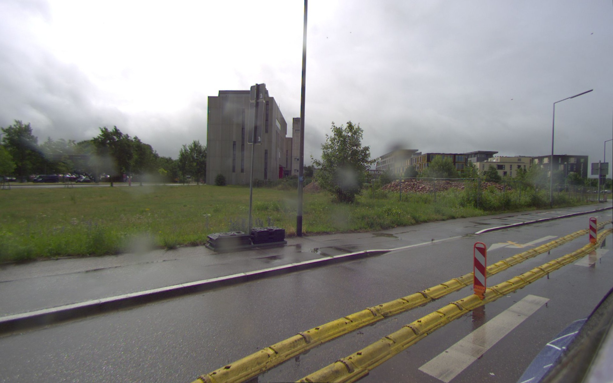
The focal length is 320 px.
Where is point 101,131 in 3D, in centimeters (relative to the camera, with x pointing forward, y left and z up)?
(5583, 3549, 965)

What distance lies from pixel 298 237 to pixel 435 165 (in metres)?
75.9

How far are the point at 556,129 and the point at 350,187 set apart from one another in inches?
751

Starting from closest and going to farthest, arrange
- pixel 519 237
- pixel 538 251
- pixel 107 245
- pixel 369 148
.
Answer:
pixel 107 245 < pixel 538 251 < pixel 519 237 < pixel 369 148

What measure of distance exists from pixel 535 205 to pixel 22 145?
87072 mm

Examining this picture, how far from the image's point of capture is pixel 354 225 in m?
10.4

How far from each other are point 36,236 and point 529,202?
2757cm

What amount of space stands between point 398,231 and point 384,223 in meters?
0.91

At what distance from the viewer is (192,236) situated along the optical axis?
7.10 meters

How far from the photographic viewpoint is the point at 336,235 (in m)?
9.20

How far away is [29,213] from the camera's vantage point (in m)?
13.3

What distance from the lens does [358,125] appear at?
802 inches

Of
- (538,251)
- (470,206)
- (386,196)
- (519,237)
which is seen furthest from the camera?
(386,196)

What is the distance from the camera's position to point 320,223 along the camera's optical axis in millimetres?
10443

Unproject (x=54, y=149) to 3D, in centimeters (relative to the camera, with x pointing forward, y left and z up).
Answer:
(7827, 6119, 903)

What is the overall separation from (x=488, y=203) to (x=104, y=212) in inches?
807

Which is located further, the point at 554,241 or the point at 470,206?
the point at 470,206

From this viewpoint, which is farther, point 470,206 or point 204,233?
point 470,206

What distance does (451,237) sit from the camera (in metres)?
9.70

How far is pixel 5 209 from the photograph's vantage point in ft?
47.4

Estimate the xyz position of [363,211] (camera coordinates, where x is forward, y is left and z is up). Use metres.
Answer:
(12.52, -2.43, -0.91)

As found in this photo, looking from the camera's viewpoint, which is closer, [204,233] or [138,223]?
[204,233]

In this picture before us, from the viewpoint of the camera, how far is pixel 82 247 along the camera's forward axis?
5.85 metres
